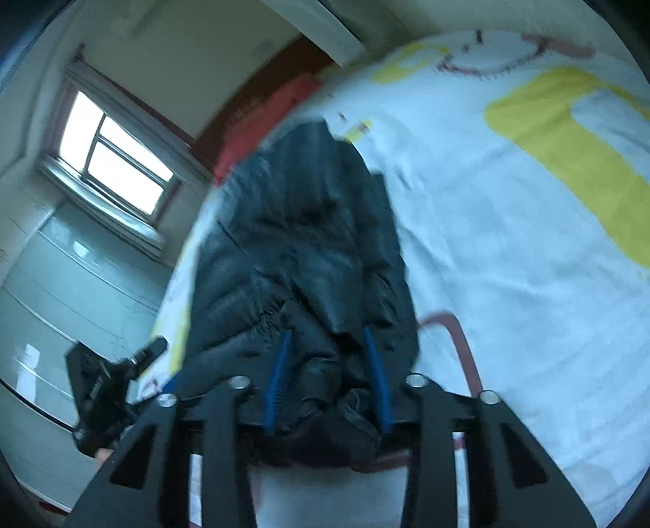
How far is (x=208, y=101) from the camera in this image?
57.25 inches

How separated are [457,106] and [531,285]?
261 millimetres

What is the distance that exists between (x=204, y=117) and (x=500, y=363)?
2.202m

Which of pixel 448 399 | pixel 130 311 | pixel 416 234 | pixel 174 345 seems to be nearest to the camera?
pixel 448 399

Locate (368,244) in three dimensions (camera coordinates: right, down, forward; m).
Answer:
(0.030, -0.021, 0.183)

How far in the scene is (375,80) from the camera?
0.517 m

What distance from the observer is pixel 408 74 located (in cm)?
40.5

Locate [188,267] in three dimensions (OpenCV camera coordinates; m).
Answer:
(-0.544, -0.021, 0.876)

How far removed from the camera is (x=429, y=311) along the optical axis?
0.170 metres

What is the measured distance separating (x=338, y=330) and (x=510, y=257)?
0.126 meters

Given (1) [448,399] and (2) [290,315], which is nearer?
(1) [448,399]

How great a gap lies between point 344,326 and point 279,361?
43 millimetres

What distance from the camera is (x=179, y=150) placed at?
1.603 meters

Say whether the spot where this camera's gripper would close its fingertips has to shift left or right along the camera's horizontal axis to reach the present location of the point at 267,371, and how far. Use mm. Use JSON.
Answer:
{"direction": "left", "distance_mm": 23}

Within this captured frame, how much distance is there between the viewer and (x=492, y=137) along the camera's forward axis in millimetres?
185

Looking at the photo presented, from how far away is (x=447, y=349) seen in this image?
0.147 m

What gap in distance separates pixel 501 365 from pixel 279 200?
0.196 meters

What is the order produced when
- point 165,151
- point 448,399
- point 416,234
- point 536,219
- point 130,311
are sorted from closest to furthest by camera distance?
1. point 448,399
2. point 536,219
3. point 416,234
4. point 165,151
5. point 130,311

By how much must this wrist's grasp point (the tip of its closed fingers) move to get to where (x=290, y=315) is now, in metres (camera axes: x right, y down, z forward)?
(-0.021, -0.014, 0.003)

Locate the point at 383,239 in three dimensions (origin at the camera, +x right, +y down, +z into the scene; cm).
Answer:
(4.3, -2.5, 18.8)

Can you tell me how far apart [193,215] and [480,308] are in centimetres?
246.8

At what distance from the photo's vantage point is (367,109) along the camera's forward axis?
436 millimetres

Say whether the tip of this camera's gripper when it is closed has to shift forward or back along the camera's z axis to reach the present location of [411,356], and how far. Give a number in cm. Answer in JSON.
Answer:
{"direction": "forward", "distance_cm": 2.4}

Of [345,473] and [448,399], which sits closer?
[448,399]

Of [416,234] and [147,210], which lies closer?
[416,234]

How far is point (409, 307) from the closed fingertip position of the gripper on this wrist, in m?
0.070

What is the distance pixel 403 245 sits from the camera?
213 mm
